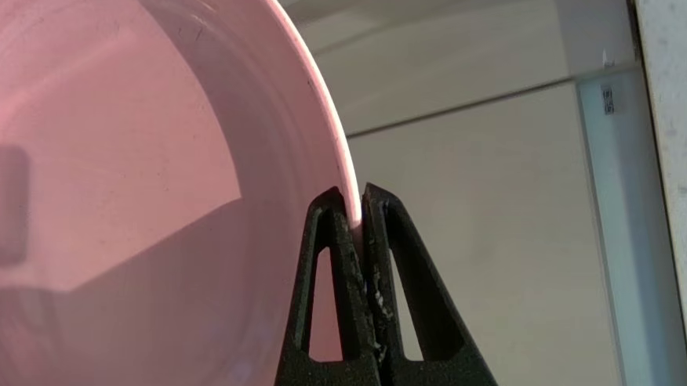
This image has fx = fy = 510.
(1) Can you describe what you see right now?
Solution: I see my black gripper fingers at the rim of a round pink container, with large pale tiles or panels and a bluish glassy strip off to the right.
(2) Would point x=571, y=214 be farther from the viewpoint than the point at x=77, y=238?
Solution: yes
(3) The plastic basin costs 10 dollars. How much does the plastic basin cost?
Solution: The plastic basin costs 10 dollars.
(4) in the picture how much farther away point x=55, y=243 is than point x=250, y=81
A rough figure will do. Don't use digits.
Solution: four centimetres
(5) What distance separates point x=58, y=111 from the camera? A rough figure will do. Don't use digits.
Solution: twenty centimetres
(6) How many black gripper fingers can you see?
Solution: I can see two black gripper fingers.
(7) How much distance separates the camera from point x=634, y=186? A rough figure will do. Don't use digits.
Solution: twenty-nine centimetres
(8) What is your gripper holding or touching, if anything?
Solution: The rim of a pink container
